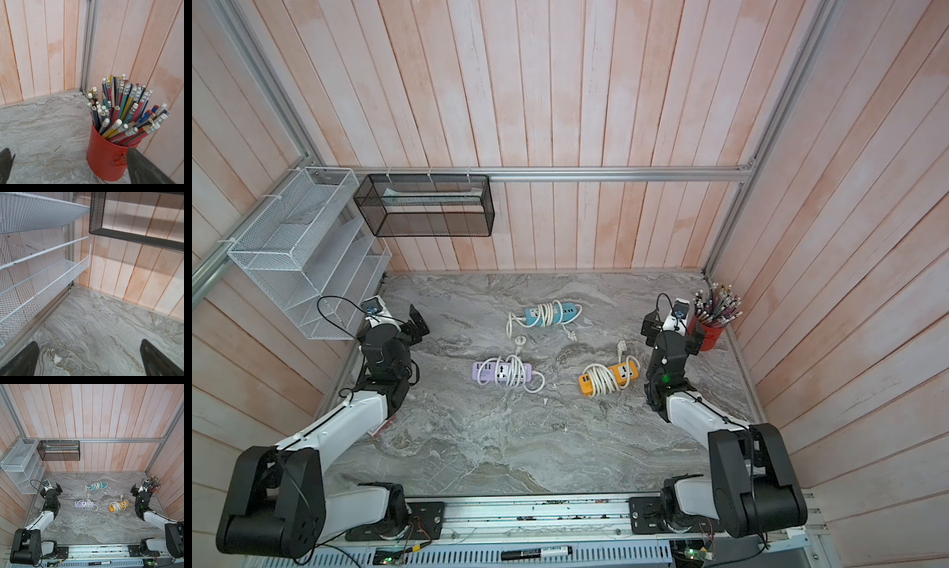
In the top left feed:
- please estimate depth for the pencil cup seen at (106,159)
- 0.241 m, roughly.
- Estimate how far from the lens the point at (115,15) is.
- Approximately 0.378 m.
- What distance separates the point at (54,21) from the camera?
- It's about 0.387 m away.
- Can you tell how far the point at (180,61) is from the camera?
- About 0.280 m.
